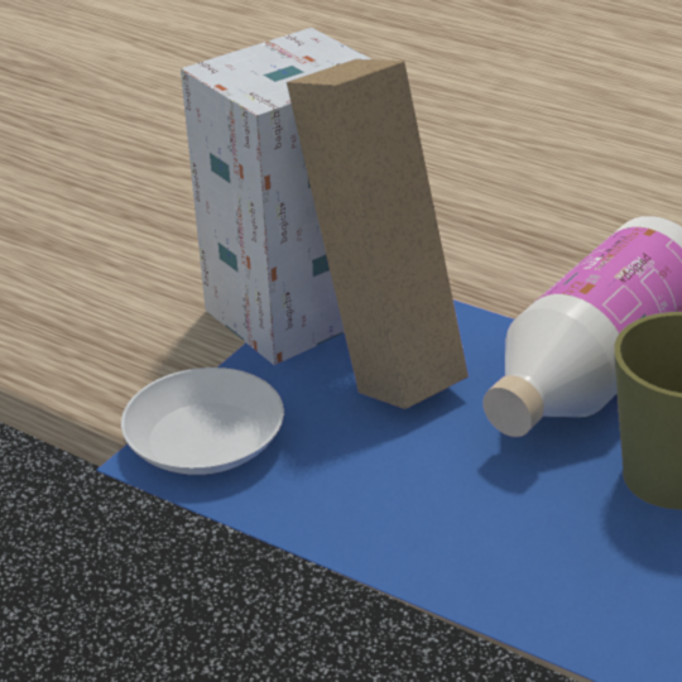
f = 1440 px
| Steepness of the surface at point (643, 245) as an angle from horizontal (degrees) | 5 |
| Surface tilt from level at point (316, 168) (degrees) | 90 |
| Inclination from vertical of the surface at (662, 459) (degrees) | 8 |
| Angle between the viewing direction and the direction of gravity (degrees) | 55 |
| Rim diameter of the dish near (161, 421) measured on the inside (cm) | 8.4 |
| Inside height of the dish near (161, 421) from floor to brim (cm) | 1.5 |
